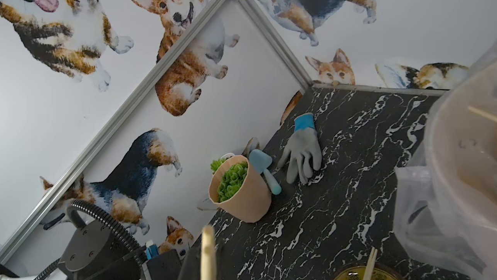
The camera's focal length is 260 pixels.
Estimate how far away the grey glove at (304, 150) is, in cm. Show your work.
Physical size: about 16.3 cm
Opposite edges: (291, 183), (314, 127)
Apparent size = sqrt((314 - 291)^2 + (183 - 127)^2) = 61 px
Distance = focal length * physical size / apparent size = 260 * 16.3 / 61 = 69.5 cm
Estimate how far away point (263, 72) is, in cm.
86.1
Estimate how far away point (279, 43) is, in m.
0.842
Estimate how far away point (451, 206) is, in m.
0.207
